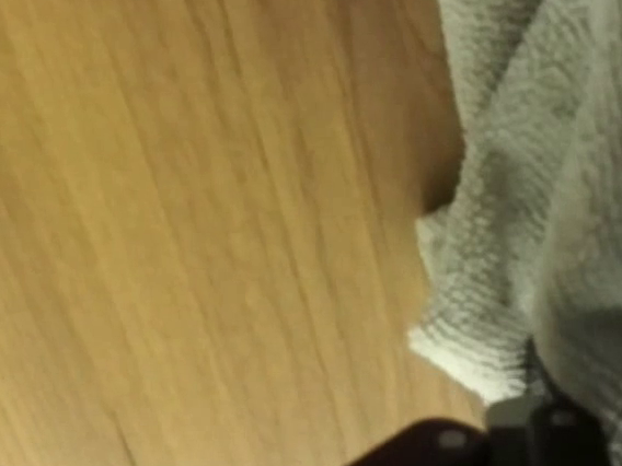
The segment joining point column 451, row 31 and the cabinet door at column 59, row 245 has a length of 10.4 cm.
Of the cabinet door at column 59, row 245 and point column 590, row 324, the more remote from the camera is the cabinet door at column 59, row 245.
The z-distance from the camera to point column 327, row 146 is 17.5 cm.
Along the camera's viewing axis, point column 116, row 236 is 19.4 cm out.
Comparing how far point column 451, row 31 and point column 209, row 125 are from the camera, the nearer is point column 451, row 31.
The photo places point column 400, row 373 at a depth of 19.7 cm.
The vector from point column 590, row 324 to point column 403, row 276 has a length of 5.8 cm.
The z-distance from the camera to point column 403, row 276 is 18.5 cm.
